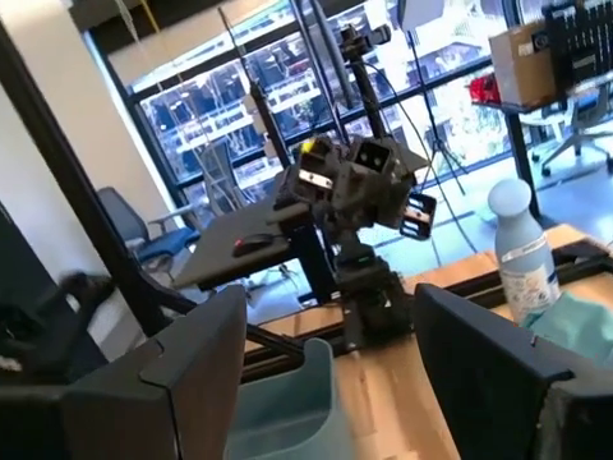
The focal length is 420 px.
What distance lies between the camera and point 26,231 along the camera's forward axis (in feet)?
9.051

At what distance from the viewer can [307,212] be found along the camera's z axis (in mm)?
1124

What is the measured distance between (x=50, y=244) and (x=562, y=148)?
3853 millimetres

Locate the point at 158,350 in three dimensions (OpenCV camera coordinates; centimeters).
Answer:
(-2.5, 2.0, 6.8)

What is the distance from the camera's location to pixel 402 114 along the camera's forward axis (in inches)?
139.20

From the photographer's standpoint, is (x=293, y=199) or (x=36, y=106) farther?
(x=293, y=199)

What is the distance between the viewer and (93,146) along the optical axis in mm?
3443

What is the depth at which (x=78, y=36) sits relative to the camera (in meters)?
3.286

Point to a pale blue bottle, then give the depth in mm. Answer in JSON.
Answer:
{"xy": [519, 261], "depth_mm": 488}

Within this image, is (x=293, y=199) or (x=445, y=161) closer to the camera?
(x=293, y=199)

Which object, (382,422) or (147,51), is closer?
(382,422)

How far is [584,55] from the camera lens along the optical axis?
198.4 centimetres

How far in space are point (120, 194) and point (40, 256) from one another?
92.1 centimetres

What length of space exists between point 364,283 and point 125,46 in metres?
3.653

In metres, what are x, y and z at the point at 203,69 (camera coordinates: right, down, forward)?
(-0.889, -1.384, 3.542)

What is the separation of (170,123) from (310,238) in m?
2.972

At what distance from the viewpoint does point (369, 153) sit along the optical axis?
525 mm

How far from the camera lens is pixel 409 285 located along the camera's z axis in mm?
834
